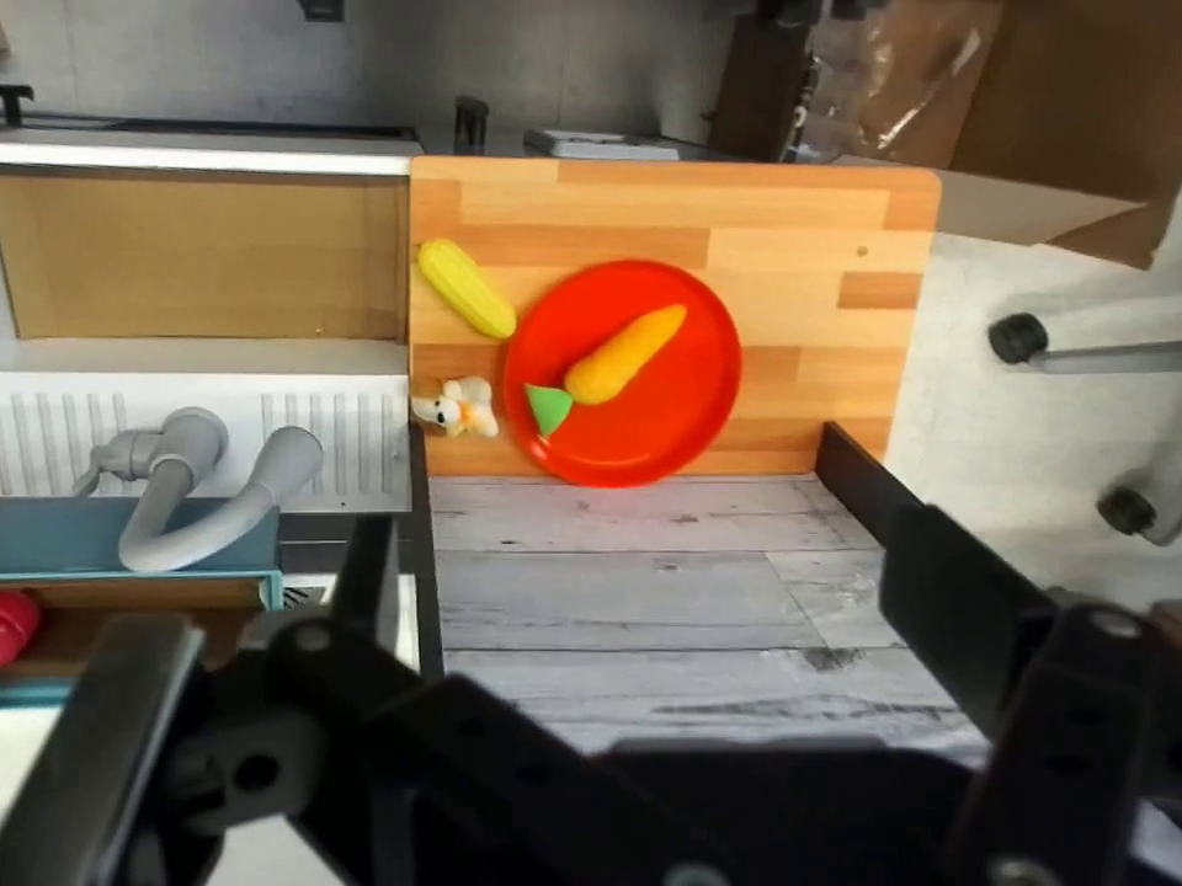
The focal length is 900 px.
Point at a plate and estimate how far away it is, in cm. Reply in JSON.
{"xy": [671, 423], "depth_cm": 71.8}
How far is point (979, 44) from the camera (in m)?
1.149
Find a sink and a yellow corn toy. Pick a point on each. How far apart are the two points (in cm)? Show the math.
Sink: pixel (198, 356), depth: about 71.8 cm
Yellow corn toy: pixel (466, 288), depth: about 64.5 cm
Gap in the image plane: about 21.8 cm
Depth gap = 71.8 - 64.5 = 7.3 cm
Total distance = sqrt(gap in the image plane^2 + depth gap^2) = sqrt(21.8^2 + 7.3^2) = 23.0 cm
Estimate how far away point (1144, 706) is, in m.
0.093
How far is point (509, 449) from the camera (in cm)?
72.3
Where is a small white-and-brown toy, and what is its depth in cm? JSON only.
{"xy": [459, 406], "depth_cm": 67.9}
